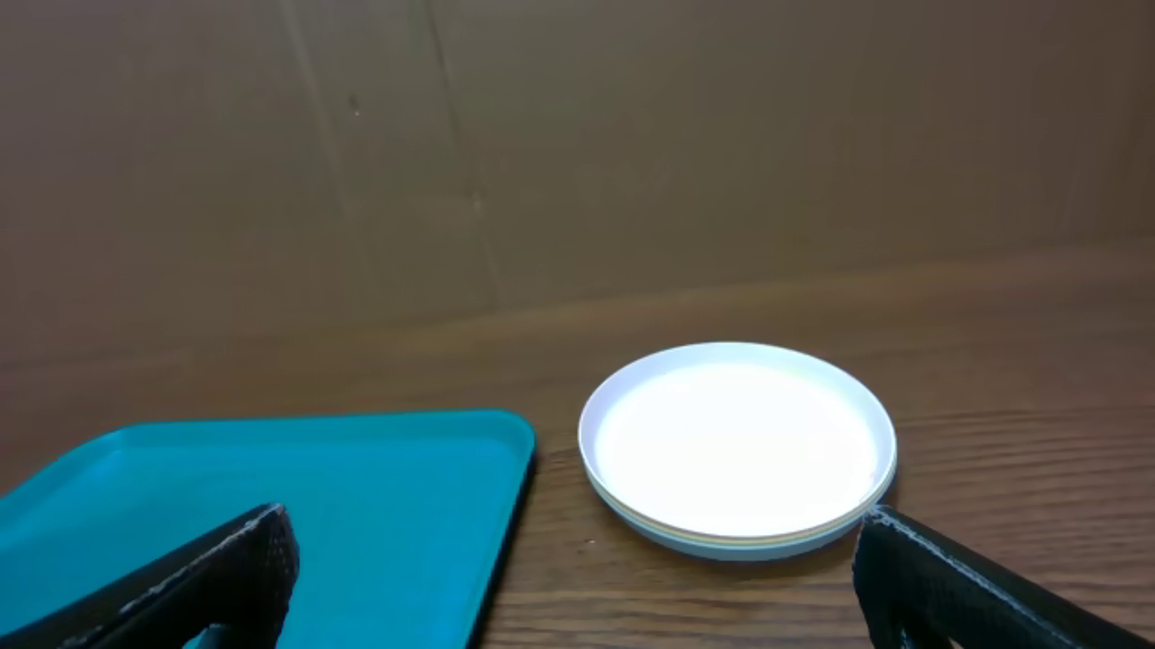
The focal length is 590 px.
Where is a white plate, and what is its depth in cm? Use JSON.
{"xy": [735, 435], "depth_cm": 38.2}
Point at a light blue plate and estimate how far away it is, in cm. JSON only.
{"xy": [394, 485], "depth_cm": 40.6}
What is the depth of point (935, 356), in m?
0.437
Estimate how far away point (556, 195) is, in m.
0.597
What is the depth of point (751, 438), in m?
0.378
